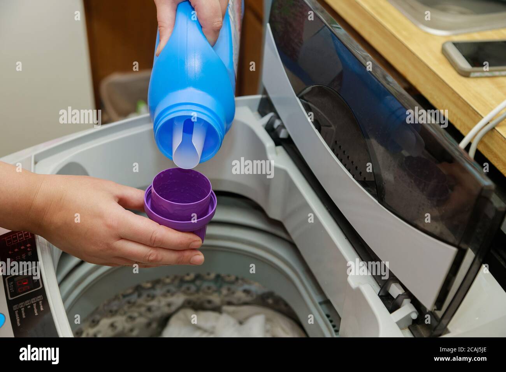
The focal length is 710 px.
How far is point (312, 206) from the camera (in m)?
0.87
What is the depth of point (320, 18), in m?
0.83
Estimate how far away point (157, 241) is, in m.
0.79
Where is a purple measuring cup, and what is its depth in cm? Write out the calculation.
Pixel: (181, 200)
Opposite edges: (149, 186), (213, 215)
Span in the image = √((213 - 149)² + (215 - 186)²) = 70 px
Actual span ≈ 8.0 cm
Depth = focal length · actual span / span in the image = 710 · 8.0 / 70 = 81.1 cm
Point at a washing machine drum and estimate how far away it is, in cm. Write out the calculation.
Pixel: (204, 288)
Opposite edges: (62, 299), (311, 274)
Span in the image = √((311 - 62)² + (299 - 274)²) = 250 px
Actual span ≈ 36.5 cm
Depth = focal length · actual span / span in the image = 710 · 36.5 / 250 = 103.7 cm
